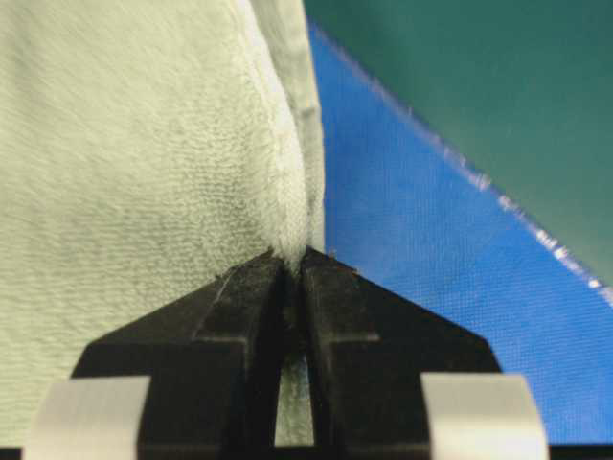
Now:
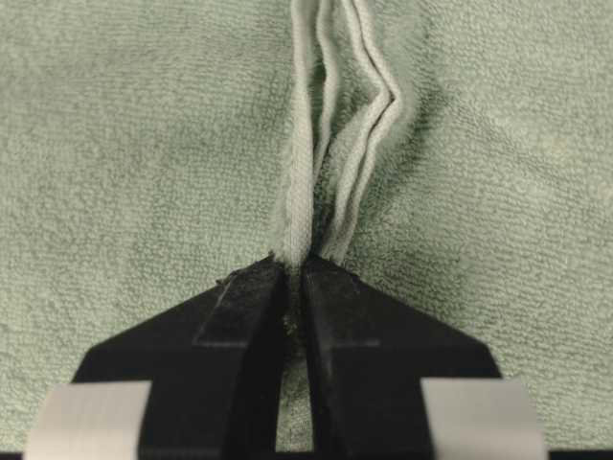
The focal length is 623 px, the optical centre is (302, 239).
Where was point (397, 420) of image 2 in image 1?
on the gripper
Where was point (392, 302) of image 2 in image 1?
on the gripper
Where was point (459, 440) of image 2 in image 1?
on the gripper
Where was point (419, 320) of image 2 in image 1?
on the gripper
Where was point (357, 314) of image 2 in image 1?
on the gripper
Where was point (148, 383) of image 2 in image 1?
on the gripper
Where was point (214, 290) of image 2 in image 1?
on the gripper
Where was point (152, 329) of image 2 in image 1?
on the gripper
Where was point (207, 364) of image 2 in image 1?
on the gripper
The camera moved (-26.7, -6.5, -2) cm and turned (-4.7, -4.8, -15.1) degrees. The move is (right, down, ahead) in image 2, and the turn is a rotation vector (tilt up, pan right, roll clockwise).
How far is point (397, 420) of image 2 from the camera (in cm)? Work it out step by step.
In image 1: it moves with the camera, so can't triangulate
Depth by eye ≈ 7.7 cm
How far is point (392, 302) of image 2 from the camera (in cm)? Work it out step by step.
In image 1: it moves with the camera, so can't triangulate
Depth by eye ≈ 10.8 cm
